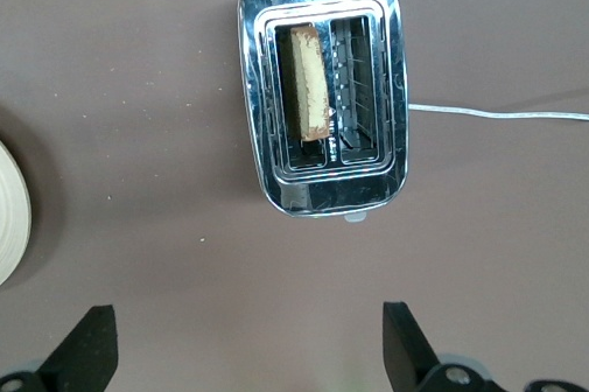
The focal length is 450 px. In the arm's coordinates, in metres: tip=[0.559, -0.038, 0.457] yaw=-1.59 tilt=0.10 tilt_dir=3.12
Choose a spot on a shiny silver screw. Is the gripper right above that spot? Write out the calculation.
Shiny silver screw: pixel (453, 375)
Going straight down, the gripper lands at: (266, 147)
Offset right in the image ~ 0.051 m
Offset up in the image ~ 0.019 m, after correcting for the viewing angle (in raw pixels, the point is below the landing spot)
Image right, in the arm's axes = (cos(yaw), sin(yaw)) = (cos(-1.59), sin(-1.59)) = (-0.019, -1.000)
Image up, in the arm's axes = (-sin(yaw), cos(yaw)) = (1.000, -0.019)
Move = offset right * image right + offset up * image up = 0.051 * (-0.019, -1.000) + 0.019 * (1.000, -0.019) = (0.018, -0.051) m
Goal = tip + move = (0.559, -0.038) + (0.018, -0.051) = (0.577, -0.089) m
Length of the move = sqrt(0.018**2 + (-0.051)**2) = 0.054 m
Lined up (within 0.02 m)? 0.054 >= 0.02, so no
